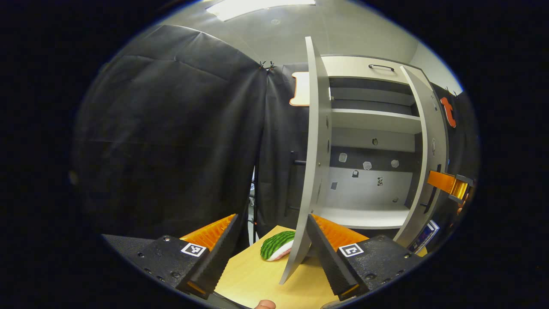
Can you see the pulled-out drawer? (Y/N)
N

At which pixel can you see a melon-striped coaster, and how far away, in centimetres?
[278, 244], 54cm

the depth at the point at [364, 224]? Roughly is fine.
approx. 37cm

